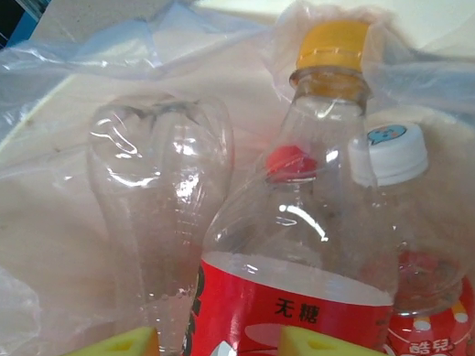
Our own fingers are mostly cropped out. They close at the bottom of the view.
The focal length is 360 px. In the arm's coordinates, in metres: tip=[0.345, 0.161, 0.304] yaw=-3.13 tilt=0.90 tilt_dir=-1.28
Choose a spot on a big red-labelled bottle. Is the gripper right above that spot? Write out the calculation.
Big red-labelled bottle: at (285, 300)
Spot straight below the gripper: (234, 346)
Gap right in the image ≈ 0.016 m
Gap up in the image ≈ 0.013 m
Image right, in the arm's axes = (cos(yaw), sin(yaw)) = (cos(-3.13), sin(-3.13)) = (-1.000, -0.012)
Image up, in the arm's axes = (-sin(yaw), cos(yaw)) = (0.012, -1.000)
Move = gap right × image right + gap up × image up = 0.016 × (-1.000, -0.012) + 0.013 × (0.012, -1.000) = (-0.016, -0.013) m
Target = tip + move = (0.345, 0.161) + (-0.016, -0.013) = (0.329, 0.148) m
Length of the move = √((-0.016)² + (-0.013)²) = 0.021 m
Lined up (within 0.02 m)? 0.021 ≥ 0.02, so no
